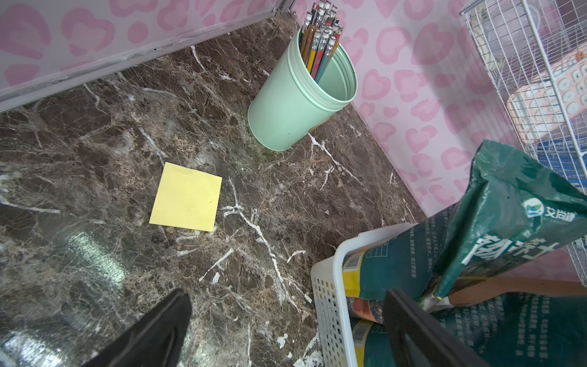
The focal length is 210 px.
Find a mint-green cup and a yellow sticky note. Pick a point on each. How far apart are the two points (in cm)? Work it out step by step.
Mint-green cup: at (294, 103), depth ≈ 27.9 cm
Yellow sticky note: at (188, 193), depth ≈ 28.0 cm
Difference across the image ≈ 18.4 cm
Depth difference = 28.0 − 27.9 = 0.1 cm
Distance = √(difference across the image² + depth difference²) = √(18.4² + 0.1²) = 18.4 cm
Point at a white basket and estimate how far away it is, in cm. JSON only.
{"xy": [335, 330], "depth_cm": 28.1}
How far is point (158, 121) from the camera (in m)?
0.291
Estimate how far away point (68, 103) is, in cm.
24.5
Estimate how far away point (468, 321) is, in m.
0.208
